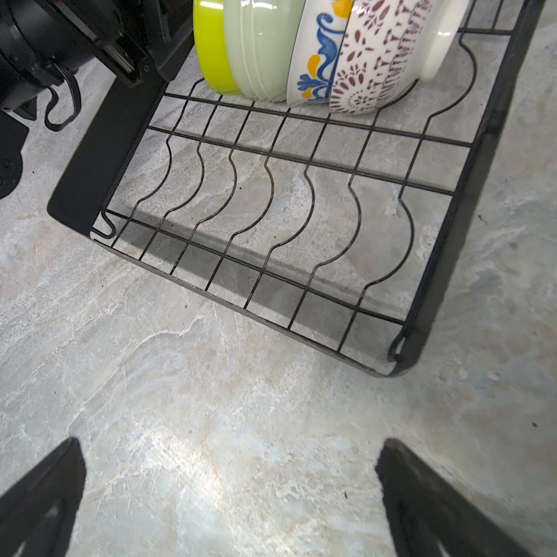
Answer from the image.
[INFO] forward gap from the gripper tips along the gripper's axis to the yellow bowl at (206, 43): 0.222 m
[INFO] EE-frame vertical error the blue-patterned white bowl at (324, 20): up 0.135 m
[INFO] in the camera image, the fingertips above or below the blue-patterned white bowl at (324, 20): below
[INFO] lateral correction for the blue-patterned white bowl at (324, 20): right 0.053 m
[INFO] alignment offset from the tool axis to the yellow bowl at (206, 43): left 0.024 m, up 0.131 m
